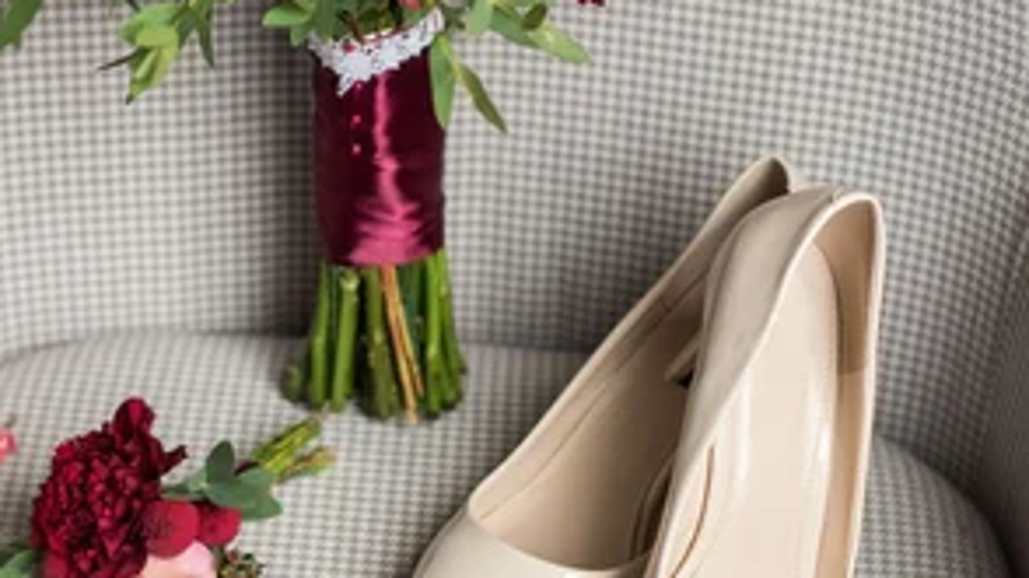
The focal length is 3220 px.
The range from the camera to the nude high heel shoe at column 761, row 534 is 1110 mm.
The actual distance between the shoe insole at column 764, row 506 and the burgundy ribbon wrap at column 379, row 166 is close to 179 mm.
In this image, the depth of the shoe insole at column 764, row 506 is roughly 1118 mm.
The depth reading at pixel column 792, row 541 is 1113 mm.
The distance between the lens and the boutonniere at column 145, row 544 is 1077 mm.
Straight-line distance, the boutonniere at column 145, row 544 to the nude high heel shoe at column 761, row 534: 213 mm.
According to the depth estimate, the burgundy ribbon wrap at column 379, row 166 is 1131 mm from the camera.
